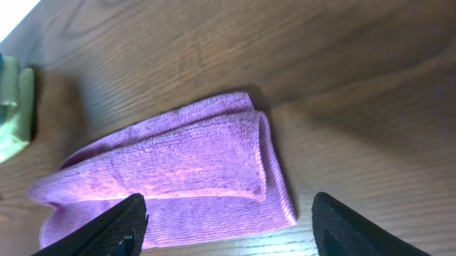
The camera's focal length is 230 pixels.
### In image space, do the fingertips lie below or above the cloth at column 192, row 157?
below

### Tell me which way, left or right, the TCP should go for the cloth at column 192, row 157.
left

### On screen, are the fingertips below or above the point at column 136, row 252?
above

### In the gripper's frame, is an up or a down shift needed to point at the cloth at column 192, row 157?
down

